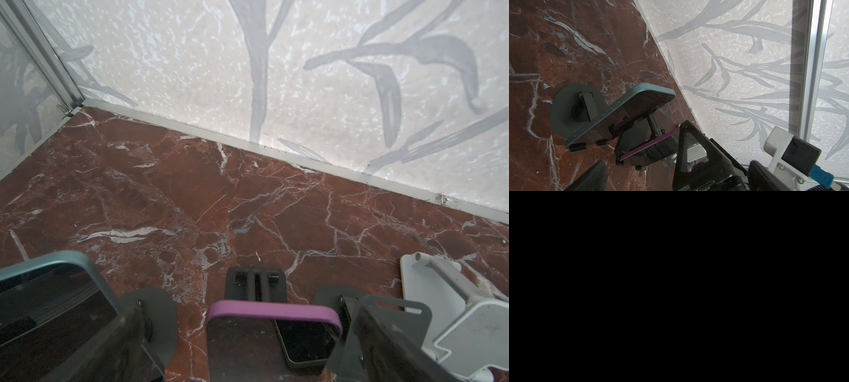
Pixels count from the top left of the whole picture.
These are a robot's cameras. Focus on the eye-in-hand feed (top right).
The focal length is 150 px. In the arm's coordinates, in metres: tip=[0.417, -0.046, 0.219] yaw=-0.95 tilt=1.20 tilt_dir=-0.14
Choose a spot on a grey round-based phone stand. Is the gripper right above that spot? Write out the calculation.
Grey round-based phone stand: pixel (569, 111)
Where the gripper would land: (536, 151)
Error right in the picture: about 0.030 m
Error up in the picture: about 0.050 m
Picture right, in the arm's axes = (cos(yaw), sin(yaw)) = (cos(-0.95), sin(-0.95)) = (0.582, -0.813)
Picture up, in the arm's axes = (-sin(yaw), cos(yaw)) = (0.813, 0.582)
Move = error right * picture right + error up * picture up = 0.030 * (0.582, -0.813) + 0.050 * (0.813, 0.582) = (0.058, 0.005) m
Target = tip + move = (0.417, -0.046) + (0.058, 0.005) = (0.475, -0.041) m
Distance to move = sqrt(0.058^2 + 0.005^2) = 0.058 m
Lined up (within 0.02 m)? 0.058 >= 0.02, so no
